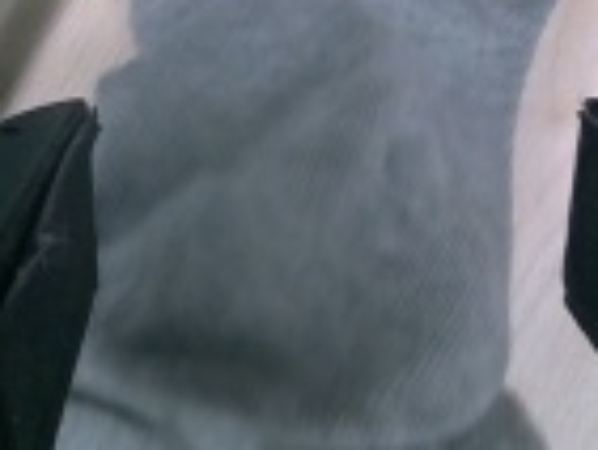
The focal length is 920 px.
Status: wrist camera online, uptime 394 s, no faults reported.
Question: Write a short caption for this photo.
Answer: Grey fabric between dark gripper fingers

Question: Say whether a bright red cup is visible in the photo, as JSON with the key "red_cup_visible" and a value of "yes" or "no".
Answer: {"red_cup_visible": "no"}

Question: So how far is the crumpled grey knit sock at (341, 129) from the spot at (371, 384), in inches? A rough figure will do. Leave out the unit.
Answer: 2

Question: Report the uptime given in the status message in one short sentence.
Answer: The uptime is 394 s.

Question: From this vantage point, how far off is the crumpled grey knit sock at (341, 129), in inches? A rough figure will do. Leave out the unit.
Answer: 7

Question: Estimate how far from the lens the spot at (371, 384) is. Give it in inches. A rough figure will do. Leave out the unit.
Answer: 7

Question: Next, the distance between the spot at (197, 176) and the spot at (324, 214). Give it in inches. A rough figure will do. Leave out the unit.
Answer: 1

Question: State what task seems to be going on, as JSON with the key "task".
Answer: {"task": "picking up or handling a piece of soft fabric"}

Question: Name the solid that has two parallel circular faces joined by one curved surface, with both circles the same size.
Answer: A cylinder

